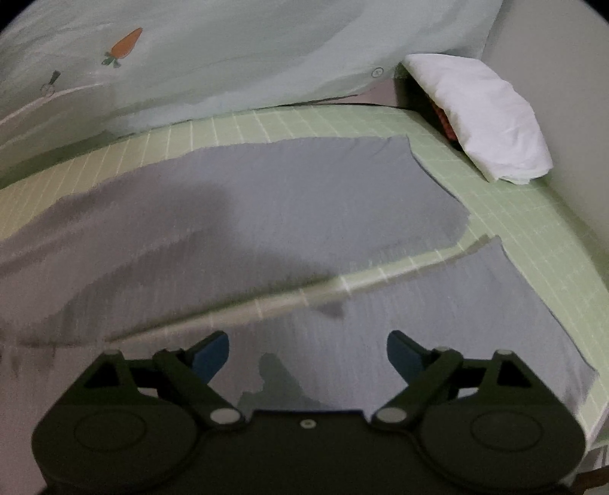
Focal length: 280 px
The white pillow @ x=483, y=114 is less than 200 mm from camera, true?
no
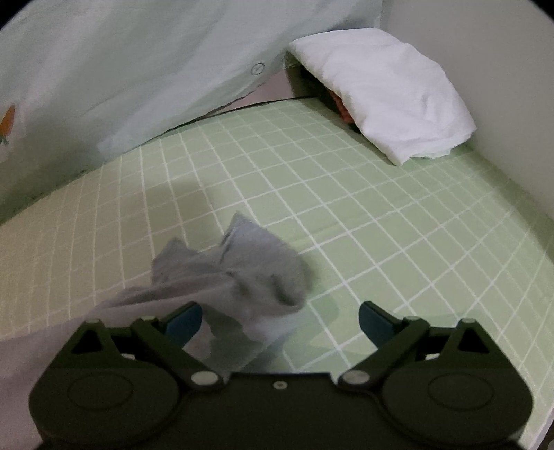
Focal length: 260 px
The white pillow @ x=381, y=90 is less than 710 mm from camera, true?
yes
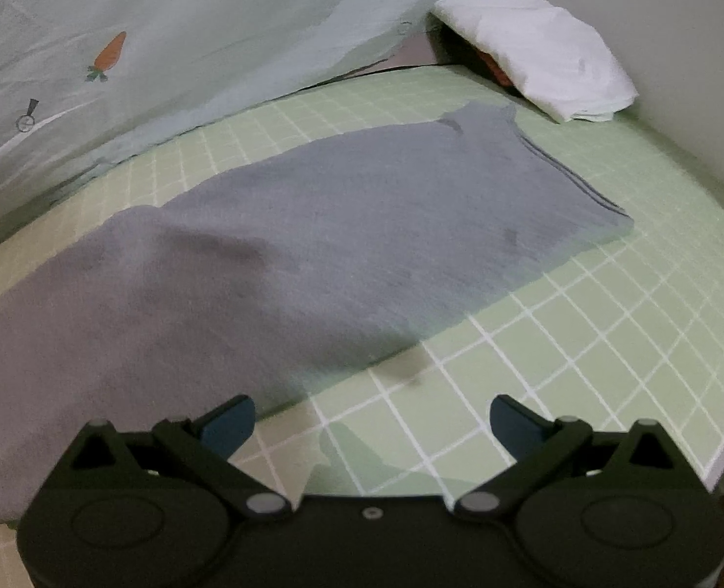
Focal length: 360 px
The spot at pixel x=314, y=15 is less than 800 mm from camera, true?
yes
